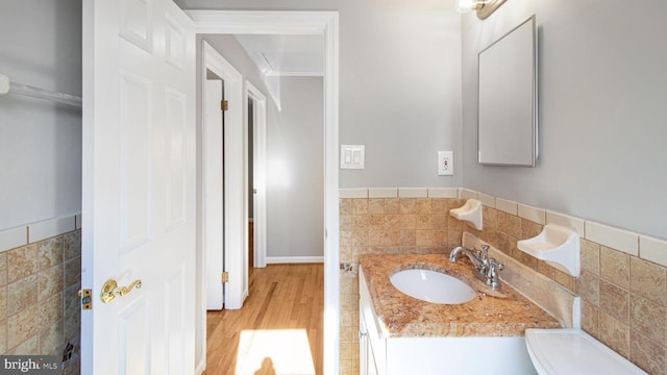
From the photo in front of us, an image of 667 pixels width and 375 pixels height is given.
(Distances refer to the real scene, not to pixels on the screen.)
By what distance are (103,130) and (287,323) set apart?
2042 millimetres

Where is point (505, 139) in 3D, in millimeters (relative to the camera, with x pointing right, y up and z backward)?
(676, 190, -1186)

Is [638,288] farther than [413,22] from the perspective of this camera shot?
No

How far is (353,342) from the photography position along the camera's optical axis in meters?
1.58

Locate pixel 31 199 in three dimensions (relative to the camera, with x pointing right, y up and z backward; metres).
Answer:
(-0.86, -0.03, -0.86)

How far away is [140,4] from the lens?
1.12 m

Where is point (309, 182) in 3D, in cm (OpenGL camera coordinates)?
(-32, 6, -396)

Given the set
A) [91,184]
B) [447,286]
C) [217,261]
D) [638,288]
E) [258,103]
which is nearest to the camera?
[638,288]

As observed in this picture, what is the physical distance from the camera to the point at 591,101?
82 centimetres

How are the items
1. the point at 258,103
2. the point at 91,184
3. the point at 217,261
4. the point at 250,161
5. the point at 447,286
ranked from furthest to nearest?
the point at 250,161 > the point at 258,103 > the point at 217,261 > the point at 447,286 > the point at 91,184

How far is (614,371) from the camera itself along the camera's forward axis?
0.70 meters

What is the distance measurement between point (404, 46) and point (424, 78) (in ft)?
0.65

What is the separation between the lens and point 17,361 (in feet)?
2.68

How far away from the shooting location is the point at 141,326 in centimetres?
113

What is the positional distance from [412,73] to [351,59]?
1.07 feet

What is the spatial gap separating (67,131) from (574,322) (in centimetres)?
167

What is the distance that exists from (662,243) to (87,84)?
4.88ft

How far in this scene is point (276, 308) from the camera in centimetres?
274

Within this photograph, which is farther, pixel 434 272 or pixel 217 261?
pixel 217 261

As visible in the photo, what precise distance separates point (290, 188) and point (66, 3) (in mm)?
3047

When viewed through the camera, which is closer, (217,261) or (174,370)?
(174,370)

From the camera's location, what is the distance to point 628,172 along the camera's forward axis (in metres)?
0.72

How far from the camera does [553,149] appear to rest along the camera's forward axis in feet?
3.17
